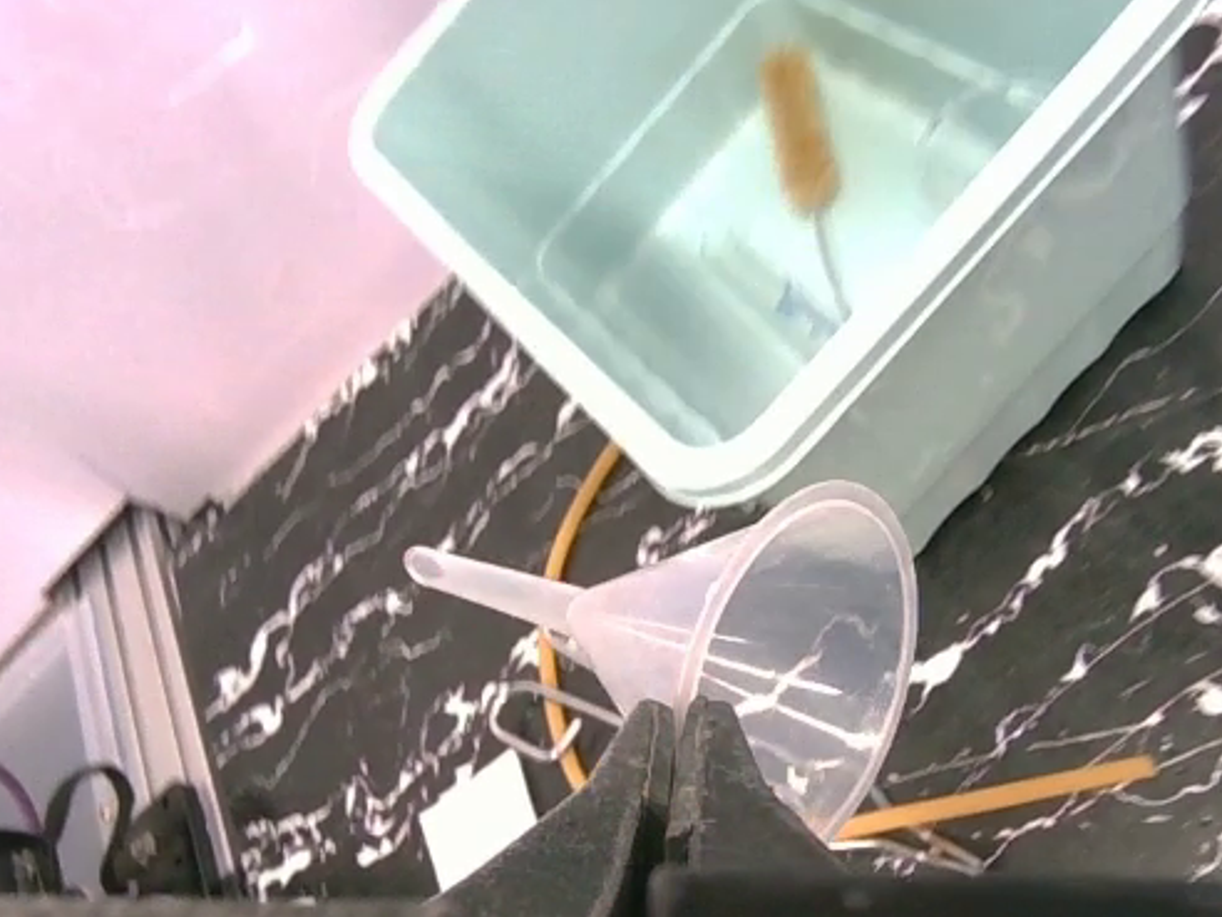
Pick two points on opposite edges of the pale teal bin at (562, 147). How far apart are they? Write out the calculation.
Actual size ≈ 26.0 cm
Opposite edges: (450, 265), (1176, 265)
Size in the image = 1176 - 450 = 726 px
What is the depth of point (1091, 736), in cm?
36.7
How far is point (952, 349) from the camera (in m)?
0.324
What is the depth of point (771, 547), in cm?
16.6
